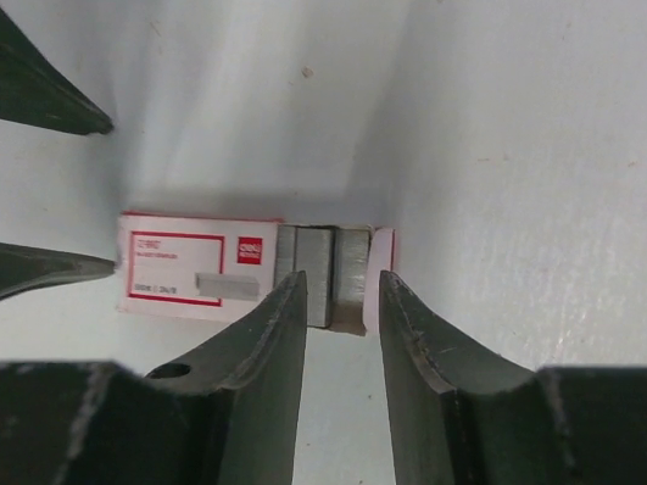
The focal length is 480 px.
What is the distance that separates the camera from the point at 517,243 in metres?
0.163

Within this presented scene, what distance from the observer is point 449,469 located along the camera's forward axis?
5.9 centimetres

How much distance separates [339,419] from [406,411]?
0.108 m

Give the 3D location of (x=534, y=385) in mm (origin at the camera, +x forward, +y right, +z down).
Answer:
(35, 16, 11)

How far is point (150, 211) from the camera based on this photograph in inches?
7.92

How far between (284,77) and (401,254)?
8.2cm

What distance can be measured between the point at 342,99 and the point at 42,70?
103 mm

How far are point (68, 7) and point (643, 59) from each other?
230 mm

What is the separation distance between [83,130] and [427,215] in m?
0.146

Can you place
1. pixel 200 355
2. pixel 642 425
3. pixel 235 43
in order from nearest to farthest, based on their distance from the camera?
pixel 642 425 → pixel 200 355 → pixel 235 43

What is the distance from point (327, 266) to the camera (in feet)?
0.571

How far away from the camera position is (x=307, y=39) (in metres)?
0.181

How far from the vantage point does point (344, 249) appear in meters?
0.173

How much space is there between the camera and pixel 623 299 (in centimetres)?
15.4

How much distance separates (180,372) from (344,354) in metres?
0.112

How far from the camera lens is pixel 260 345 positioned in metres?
0.089

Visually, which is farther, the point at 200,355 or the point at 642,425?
the point at 200,355

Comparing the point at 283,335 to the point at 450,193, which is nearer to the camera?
the point at 283,335

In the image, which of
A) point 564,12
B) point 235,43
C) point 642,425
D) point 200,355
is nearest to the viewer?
point 642,425

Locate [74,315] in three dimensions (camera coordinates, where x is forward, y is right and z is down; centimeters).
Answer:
(21.2, -10.8, 3.2)

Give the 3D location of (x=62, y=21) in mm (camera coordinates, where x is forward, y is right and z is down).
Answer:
(211, -115, -97)

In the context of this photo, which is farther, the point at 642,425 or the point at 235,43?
the point at 235,43

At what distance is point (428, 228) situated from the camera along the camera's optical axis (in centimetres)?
17.2
